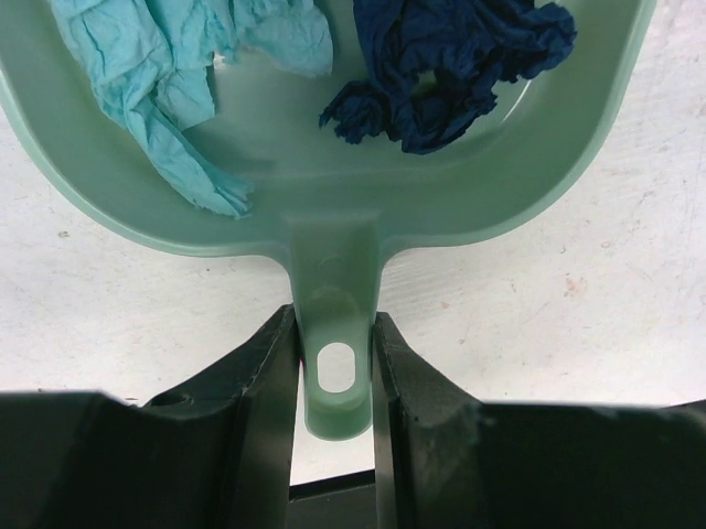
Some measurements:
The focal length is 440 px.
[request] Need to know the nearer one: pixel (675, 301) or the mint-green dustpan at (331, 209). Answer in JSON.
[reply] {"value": "mint-green dustpan at (331, 209)"}
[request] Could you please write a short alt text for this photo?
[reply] A gripper holds a green dustpan containing crumpled turquoise and navy blue pieces above a scuffed white surface.
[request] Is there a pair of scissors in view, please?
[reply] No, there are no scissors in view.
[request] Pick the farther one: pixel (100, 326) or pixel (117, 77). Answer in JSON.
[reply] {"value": "pixel (100, 326)"}
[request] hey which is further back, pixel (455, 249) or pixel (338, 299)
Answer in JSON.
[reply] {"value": "pixel (455, 249)"}
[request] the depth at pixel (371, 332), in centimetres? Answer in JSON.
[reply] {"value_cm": 13.4}
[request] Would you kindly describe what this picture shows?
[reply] The picture shows two dark gripper fingers on either side of the handle of a green dustpan, which has crumpled light turquoise and dark blue material in it, over a worn whitish surface.
